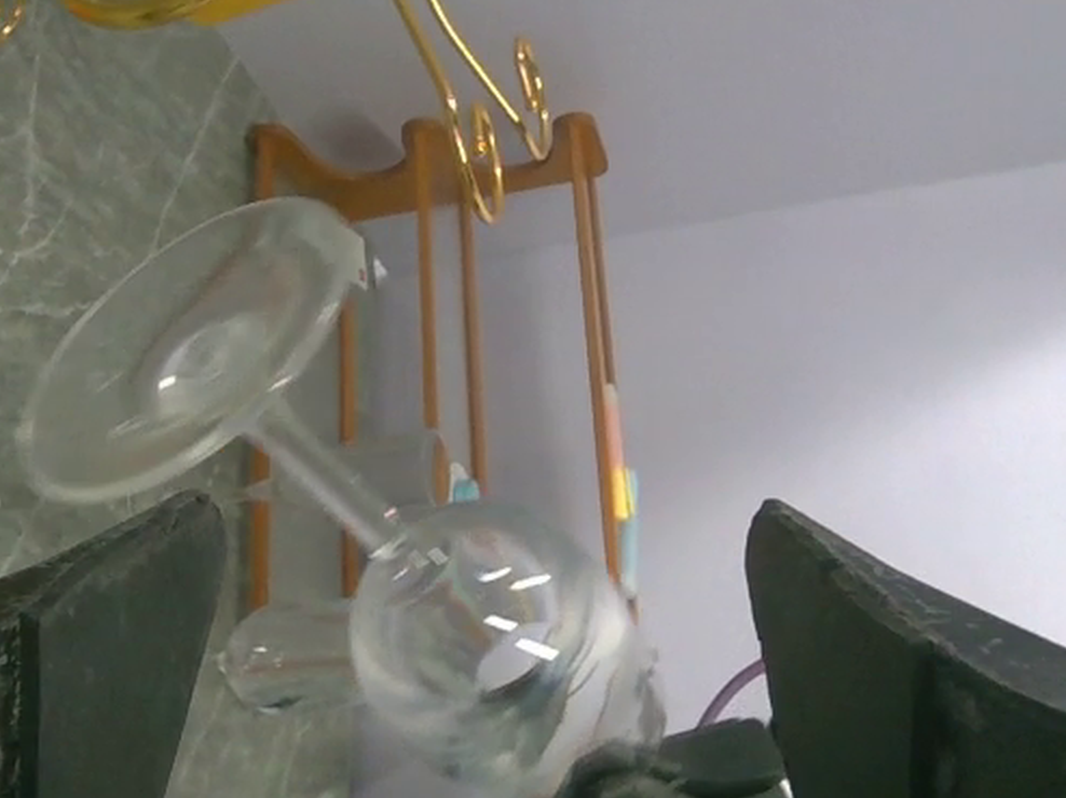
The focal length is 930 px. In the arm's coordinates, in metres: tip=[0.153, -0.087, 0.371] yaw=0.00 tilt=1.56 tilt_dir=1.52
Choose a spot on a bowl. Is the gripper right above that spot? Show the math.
Bowl: at (493, 630)
Spot straight below the gripper: left of the picture
Gap right in the picture: about 0.074 m
Gap up in the picture: about 0.009 m
Picture right, in the arm's axes = (cos(yaw), sin(yaw)) = (cos(0.00), sin(0.00)) = (1.000, 0.000)
Picture up, in the arm's axes = (-sin(yaw), cos(yaw)) = (0.000, 1.000)
Move = gap right * picture right + gap up * picture up = 0.074 * (1.000, 0.000) + 0.009 * (0.000, 1.000) = (0.074, 0.009) m
Goal = tip + move = (0.153, -0.087) + (0.074, 0.009) = (0.227, -0.078) m
Distance to move = sqrt(0.074^2 + 0.009^2) = 0.075 m
Lined up (within 0.02 m)? 0.075 >= 0.02, so no
